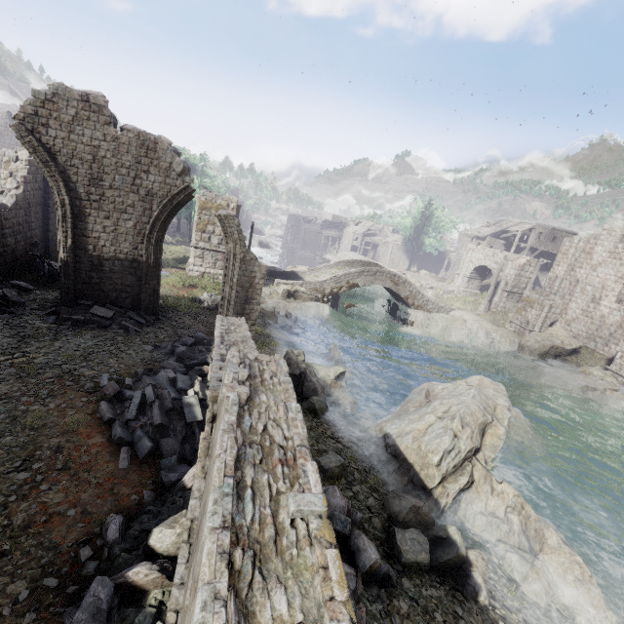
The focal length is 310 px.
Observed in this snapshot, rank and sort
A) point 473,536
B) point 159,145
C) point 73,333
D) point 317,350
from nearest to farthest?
point 473,536
point 73,333
point 159,145
point 317,350

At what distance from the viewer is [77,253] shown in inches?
454

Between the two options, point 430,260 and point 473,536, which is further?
point 430,260

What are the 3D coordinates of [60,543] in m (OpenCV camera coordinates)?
(-3.46, 3.19, 4.30)

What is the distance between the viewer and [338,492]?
246 inches

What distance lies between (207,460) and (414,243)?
183ft

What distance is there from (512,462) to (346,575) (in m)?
12.4

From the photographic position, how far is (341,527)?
221 inches

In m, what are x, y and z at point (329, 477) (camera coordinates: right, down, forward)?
(0.42, 4.10, 7.73)

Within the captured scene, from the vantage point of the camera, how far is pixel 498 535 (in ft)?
28.0

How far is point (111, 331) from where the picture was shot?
11.2m

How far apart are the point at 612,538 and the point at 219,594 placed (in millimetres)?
15234

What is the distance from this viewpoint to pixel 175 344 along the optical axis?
11.0 m

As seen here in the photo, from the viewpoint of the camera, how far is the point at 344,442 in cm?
988

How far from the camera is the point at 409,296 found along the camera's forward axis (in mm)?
31578

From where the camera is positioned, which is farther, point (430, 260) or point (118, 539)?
point (430, 260)

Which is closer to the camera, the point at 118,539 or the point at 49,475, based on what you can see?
the point at 118,539

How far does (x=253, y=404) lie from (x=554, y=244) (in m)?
51.3

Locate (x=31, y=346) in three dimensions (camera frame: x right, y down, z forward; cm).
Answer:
(-818, 101, 910)

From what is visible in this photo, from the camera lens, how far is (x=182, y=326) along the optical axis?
13.7 meters

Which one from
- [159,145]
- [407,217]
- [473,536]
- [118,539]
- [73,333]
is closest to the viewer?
[118,539]

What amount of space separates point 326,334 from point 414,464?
49.1 feet

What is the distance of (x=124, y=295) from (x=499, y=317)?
3330 cm
